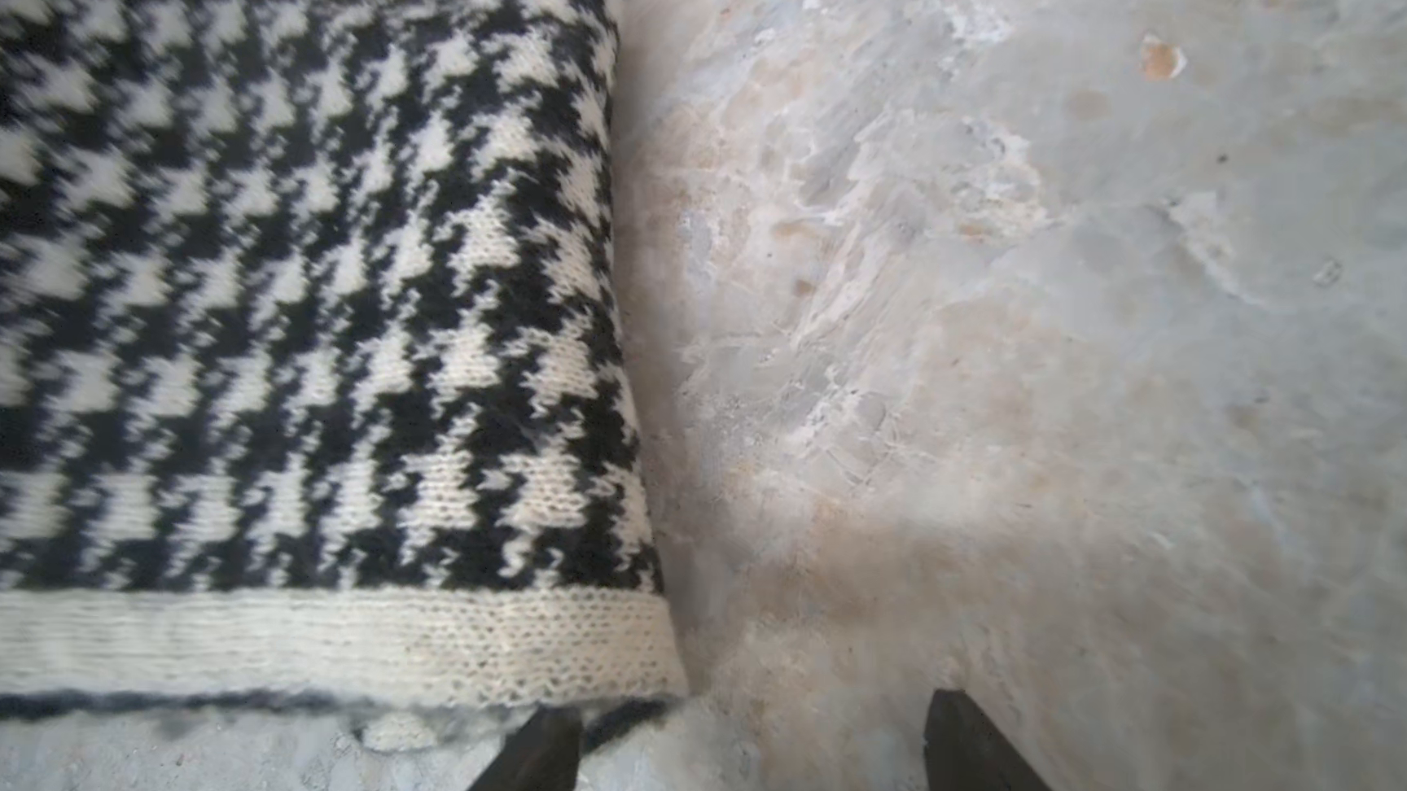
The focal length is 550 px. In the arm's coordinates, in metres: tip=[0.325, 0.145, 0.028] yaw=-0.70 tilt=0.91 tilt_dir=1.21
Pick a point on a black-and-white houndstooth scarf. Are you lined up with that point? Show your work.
Black-and-white houndstooth scarf: at (322, 501)
Spot straight below the gripper: (790, 701)
Error right in the image ≈ -0.099 m
Error up in the image ≈ 0.037 m
Image right, in the arm's axes = (cos(yaw), sin(yaw)) = (cos(-0.70), sin(-0.70)) = (0.765, -0.644)
Image up, in the arm's axes = (-sin(yaw), cos(yaw)) = (0.644, 0.765)
Move = error right × image right + error up × image up = -0.099 × (0.765, -0.644) + 0.037 × (0.644, 0.765) = (-0.052, 0.092) m
New position = tip + move = (0.325, 0.145) + (-0.052, 0.092) = (0.273, 0.237) m
Length of the move = √((-0.052)² + 0.092²) = 0.106 m
Lined up (within 0.02 m)? 0.106 ≥ 0.02, so no
